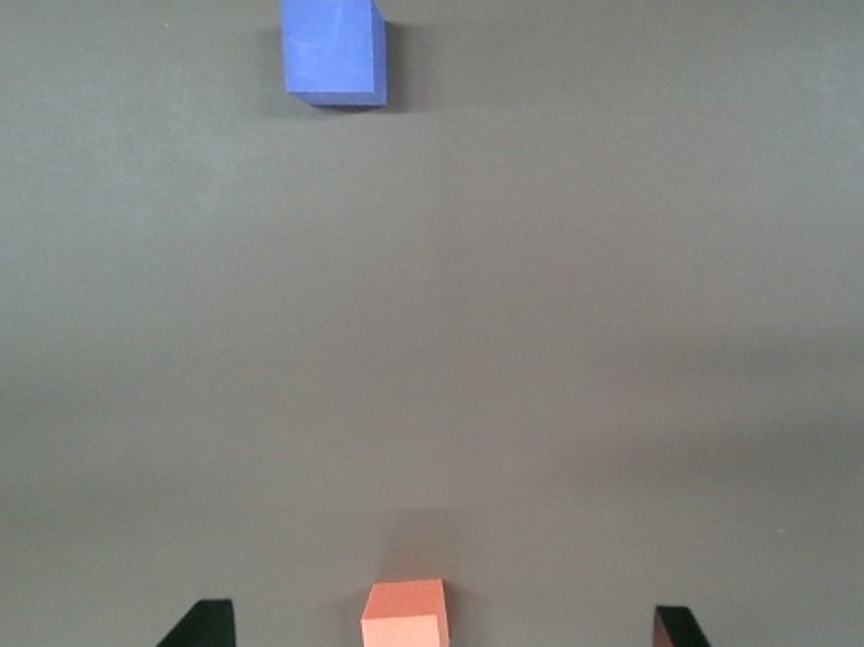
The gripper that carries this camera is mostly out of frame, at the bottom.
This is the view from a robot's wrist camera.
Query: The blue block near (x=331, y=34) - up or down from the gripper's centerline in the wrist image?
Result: up
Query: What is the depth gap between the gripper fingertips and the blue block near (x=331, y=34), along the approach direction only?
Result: around 333 mm
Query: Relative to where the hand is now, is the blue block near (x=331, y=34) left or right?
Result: left
